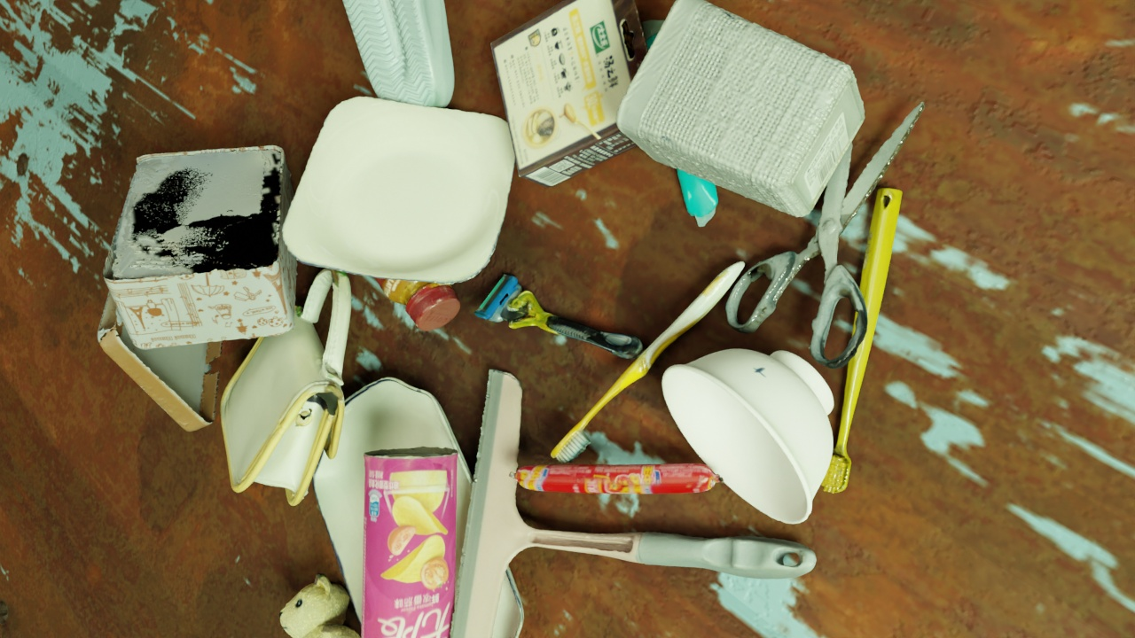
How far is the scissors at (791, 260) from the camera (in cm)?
50.4
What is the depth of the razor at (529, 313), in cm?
60.8
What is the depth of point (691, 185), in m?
0.566
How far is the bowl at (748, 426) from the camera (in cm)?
49.4
